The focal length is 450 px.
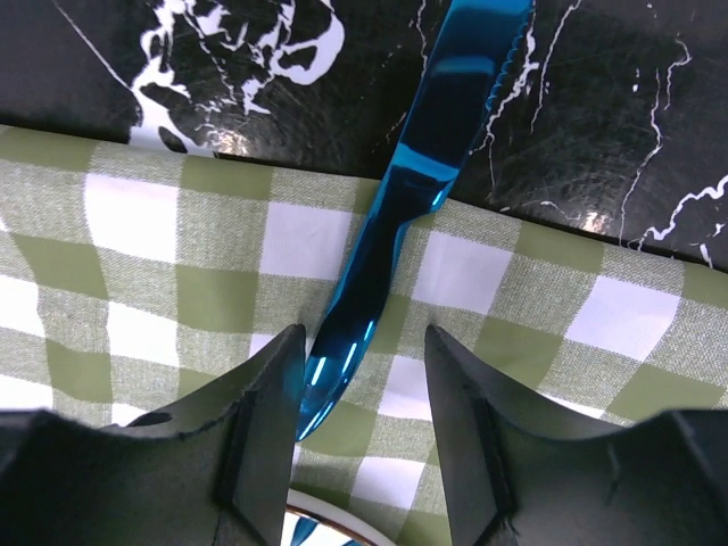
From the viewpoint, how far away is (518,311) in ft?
0.463

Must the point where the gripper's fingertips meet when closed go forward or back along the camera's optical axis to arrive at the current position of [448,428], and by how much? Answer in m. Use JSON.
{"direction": "back", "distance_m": 0.038}

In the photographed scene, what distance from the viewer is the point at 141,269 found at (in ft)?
0.456

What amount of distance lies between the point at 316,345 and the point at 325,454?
0.176 feet

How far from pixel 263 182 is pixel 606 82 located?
0.099 meters

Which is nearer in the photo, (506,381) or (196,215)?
(506,381)

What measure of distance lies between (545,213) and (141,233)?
122 mm

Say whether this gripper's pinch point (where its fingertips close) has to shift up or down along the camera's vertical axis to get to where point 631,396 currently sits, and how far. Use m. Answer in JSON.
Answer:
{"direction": "down", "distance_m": 0.020}

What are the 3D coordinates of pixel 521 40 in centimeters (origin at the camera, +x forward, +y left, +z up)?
(11.7, -4.1, 6.3)

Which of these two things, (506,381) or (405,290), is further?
(405,290)

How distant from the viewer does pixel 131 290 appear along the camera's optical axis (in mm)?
144

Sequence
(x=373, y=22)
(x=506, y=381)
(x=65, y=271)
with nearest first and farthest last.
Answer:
1. (x=506, y=381)
2. (x=373, y=22)
3. (x=65, y=271)

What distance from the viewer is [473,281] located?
0.139 meters

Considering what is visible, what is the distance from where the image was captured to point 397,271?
14.0 cm

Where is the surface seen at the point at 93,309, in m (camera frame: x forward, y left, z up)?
(0.150, 0.093, -0.011)

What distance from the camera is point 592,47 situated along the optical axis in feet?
0.384

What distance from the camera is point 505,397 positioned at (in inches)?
3.41

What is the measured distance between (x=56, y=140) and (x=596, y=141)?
0.154 meters

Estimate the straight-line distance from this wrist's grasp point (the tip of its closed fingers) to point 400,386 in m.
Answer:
0.025

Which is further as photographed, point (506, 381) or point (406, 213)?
point (406, 213)

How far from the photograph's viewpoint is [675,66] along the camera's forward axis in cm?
11.8

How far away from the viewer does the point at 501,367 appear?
0.151 metres

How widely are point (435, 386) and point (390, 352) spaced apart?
0.025 metres

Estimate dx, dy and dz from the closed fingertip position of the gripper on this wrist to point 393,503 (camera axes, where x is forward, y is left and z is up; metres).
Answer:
(0.034, -0.012, -0.074)

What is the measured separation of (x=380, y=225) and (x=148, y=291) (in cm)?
7.8

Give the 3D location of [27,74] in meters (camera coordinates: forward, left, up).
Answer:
(0.128, 0.099, 0.059)

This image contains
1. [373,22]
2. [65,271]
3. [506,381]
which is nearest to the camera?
[506,381]
